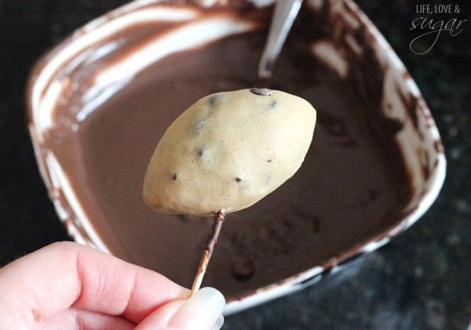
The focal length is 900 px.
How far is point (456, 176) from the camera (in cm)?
35.8
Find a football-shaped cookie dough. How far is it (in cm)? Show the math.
Position in the image: (228, 151)
Edge pixels: (144, 195), (313, 108)
Span in the image = √((313 − 144)² + (195 − 108)²) = 190 px
Actual span ≈ 4.9 cm
Depth = focal length × actual span / span in the image = 900 × 4.9 / 190 = 23.2 cm
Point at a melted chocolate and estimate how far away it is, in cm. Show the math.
Position in the image: (268, 228)
Edge pixels: (48, 146), (406, 171)
Span in the image = √((406 − 48)² + (171 − 146)²) = 359 px
Actual span ≈ 13.0 cm
Depth = focal length × actual span / span in the image = 900 × 13.0 / 359 = 32.6 cm
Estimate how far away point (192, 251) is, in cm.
31.4
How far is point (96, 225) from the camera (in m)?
0.32
